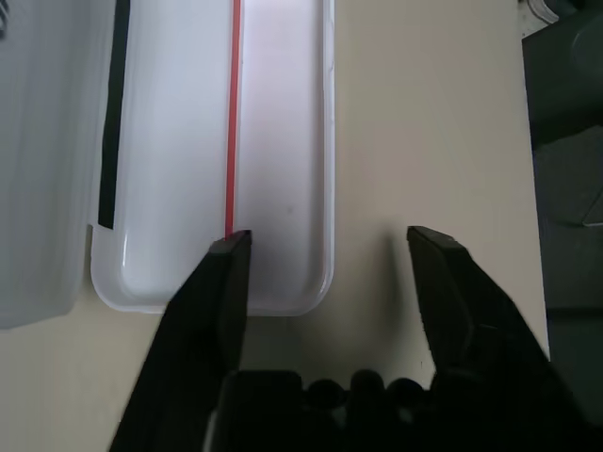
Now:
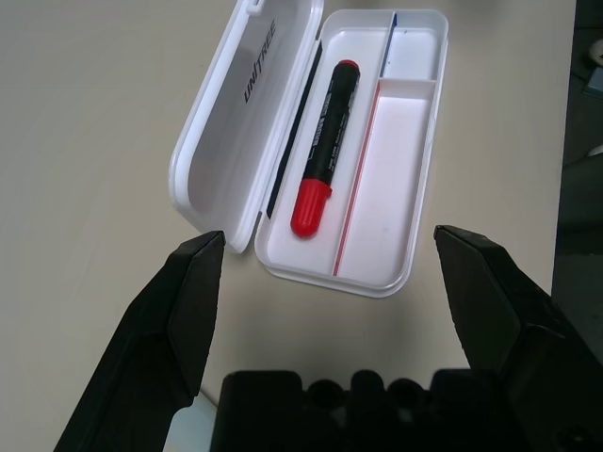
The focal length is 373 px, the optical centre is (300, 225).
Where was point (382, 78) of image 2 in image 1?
out of view
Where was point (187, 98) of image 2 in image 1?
out of view
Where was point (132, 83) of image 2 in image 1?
out of view
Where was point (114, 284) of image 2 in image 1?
out of view
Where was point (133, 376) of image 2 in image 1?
on the gripper
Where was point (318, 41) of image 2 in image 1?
out of view
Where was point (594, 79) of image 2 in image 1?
out of view
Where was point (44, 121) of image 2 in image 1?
out of view
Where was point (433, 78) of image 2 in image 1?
out of view
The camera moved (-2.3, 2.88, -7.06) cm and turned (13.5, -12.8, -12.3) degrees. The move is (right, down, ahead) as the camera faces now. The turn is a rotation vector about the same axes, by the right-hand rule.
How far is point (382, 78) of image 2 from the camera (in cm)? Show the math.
Same point in image 1: out of view, so can't triangulate
Estimated depth ≈ 24.6 cm
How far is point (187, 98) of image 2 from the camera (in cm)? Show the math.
Same point in image 1: out of view, so can't triangulate
Estimated depth ≈ 27.2 cm
